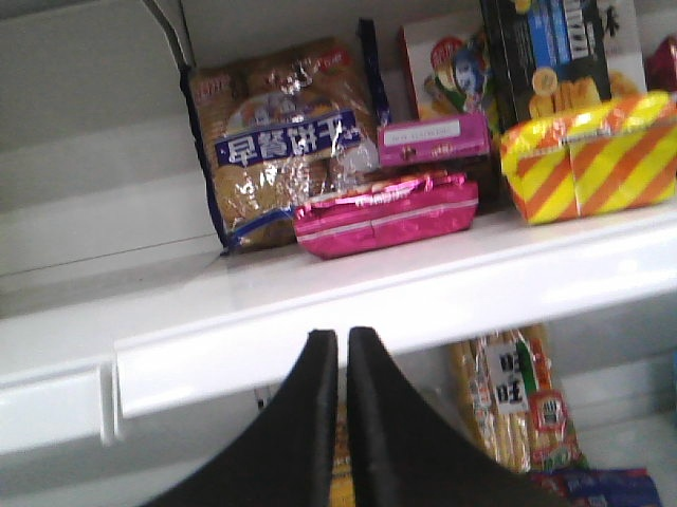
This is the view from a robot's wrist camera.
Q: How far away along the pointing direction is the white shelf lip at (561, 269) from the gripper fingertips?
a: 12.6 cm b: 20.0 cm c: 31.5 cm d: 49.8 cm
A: a: 12.6 cm
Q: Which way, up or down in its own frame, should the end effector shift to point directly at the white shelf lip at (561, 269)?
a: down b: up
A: a: down
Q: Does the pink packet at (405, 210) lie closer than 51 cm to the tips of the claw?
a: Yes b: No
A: a: Yes
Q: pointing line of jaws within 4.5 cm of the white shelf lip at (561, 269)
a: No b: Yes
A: a: No
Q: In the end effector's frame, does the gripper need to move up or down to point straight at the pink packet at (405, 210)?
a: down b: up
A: a: down
